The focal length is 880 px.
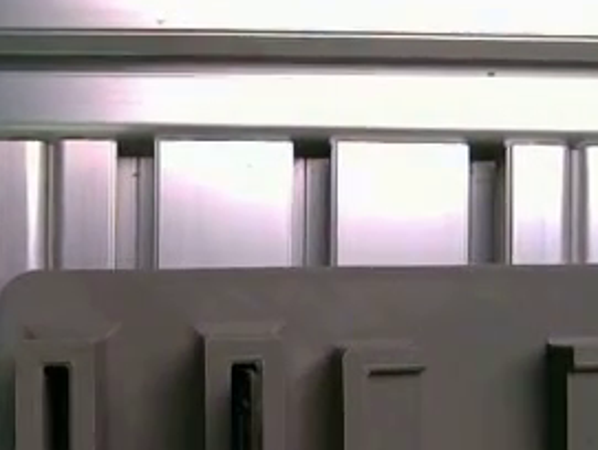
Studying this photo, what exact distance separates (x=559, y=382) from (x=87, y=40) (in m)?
0.126

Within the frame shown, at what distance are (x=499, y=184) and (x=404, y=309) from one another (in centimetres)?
3.8

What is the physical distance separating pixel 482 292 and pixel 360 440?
0.043 meters

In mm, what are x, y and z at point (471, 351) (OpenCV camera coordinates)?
(37, 28, 194)

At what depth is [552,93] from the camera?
209mm

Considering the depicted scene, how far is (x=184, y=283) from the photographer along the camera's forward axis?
0.187 metres

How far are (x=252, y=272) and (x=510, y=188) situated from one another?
6.2 centimetres

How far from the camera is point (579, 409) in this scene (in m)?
0.187

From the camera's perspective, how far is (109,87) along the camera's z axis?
195mm

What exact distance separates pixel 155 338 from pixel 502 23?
0.105m

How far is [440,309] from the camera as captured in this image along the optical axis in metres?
0.194

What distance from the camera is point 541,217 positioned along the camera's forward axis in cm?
20.6

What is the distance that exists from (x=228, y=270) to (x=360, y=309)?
1.17 inches

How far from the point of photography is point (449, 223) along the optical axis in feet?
0.664

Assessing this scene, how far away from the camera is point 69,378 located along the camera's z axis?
0.544 ft

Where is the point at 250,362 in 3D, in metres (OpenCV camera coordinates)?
(-0.009, 0.027, 0.169)

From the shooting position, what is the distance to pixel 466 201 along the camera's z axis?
0.204 m

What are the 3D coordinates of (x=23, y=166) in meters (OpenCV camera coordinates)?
(-0.061, -0.013, 0.191)
